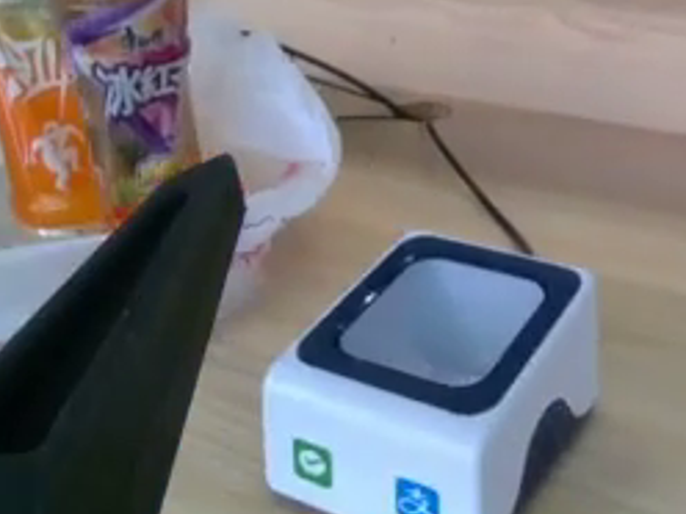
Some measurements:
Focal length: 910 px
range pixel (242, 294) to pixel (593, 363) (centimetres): 19.9
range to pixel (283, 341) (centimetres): 47.2
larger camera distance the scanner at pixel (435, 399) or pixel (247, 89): pixel (247, 89)
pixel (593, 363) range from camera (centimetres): 37.6
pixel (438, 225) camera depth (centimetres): 56.5
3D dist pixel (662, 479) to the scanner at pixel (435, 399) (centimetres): 10.5
